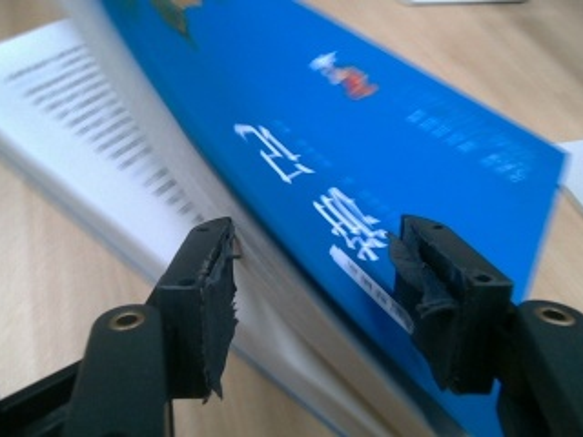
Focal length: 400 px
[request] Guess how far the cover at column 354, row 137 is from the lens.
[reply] 17.2 cm
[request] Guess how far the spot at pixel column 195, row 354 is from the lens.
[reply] 6.7 cm
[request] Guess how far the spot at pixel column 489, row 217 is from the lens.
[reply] 17.5 cm
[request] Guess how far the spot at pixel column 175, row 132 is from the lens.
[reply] 15.8 cm
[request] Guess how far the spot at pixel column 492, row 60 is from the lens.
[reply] 28.9 cm
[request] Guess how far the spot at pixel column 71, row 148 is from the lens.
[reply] 16.1 cm
